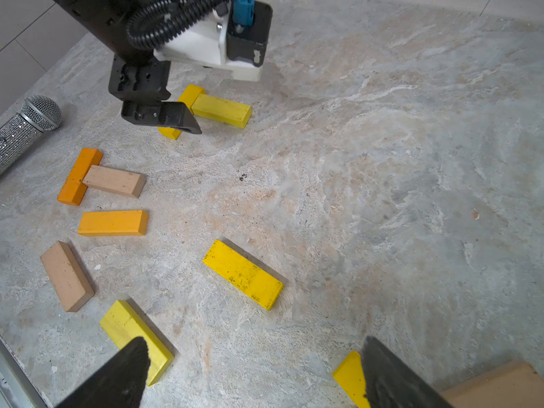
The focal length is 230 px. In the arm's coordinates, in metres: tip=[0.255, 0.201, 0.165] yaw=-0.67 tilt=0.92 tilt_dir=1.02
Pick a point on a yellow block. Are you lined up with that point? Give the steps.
Yellow block: pixel (255, 282)
Spot straight below the gripper: (277, 339)
Error right in the picture ≈ -0.020 m
Error up in the picture ≈ 0.051 m
Picture right, in the arm's axes = (cos(yaw), sin(yaw)) = (cos(-0.67), sin(-0.67)) = (0.784, -0.621)
Picture up, in the arm's axes = (-sin(yaw), cos(yaw)) = (0.621, 0.784)
Move = error right * picture right + error up * picture up = -0.020 * (0.784, -0.621) + 0.051 * (0.621, 0.784) = (0.016, 0.052) m
Goal = tip + move = (0.255, 0.201) + (0.016, 0.052) = (0.271, 0.253) m
Distance to move = sqrt(0.016^2 + 0.052^2) = 0.054 m
Lined up (within 0.02 m)? 0.054 >= 0.02, so no
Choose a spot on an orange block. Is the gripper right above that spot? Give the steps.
Orange block: pixel (71, 194)
Spot straight below the gripper: (277, 339)
Error right in the picture ≈ -0.295 m
Error up in the picture ≈ 0.178 m
Picture right, in the arm's axes = (cos(yaw), sin(yaw)) = (cos(-0.67), sin(-0.67)) = (0.784, -0.621)
Picture up, in the arm's axes = (-sin(yaw), cos(yaw)) = (0.621, 0.784)
Move = error right * picture right + error up * picture up = -0.295 * (0.784, -0.621) + 0.178 * (0.621, 0.784) = (-0.121, 0.323) m
Goal = tip + move = (0.255, 0.201) + (-0.121, 0.323) = (0.134, 0.524) m
Distance to move = sqrt((-0.121)^2 + 0.323^2) = 0.345 m
Lined up (within 0.02 m)? 0.345 >= 0.02, so no
